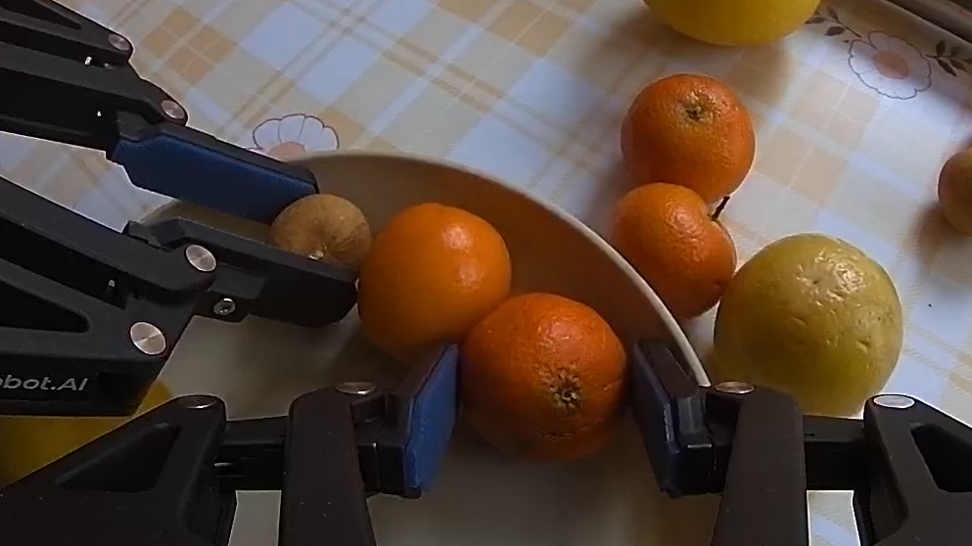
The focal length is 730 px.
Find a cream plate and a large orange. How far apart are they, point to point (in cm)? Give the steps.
Cream plate: pixel (488, 504), depth ≈ 16.8 cm
Large orange: pixel (434, 270), depth ≈ 17.1 cm
Gap across the image ≈ 6.0 cm
Depth gap = 17.1 - 16.8 = 0.3 cm
Total distance = √(gap across the image² + depth gap²) = √(6.0² + 0.3²) = 6.0 cm
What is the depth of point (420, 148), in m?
0.231
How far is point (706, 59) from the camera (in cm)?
24.3
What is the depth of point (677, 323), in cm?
16.5
